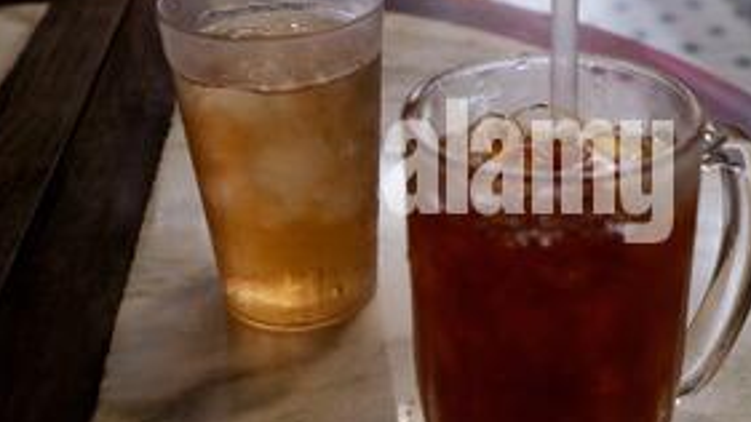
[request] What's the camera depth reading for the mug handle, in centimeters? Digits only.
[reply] 54.7
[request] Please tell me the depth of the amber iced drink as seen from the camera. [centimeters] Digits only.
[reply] 57.5
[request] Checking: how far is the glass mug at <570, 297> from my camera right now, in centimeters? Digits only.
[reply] 49.7
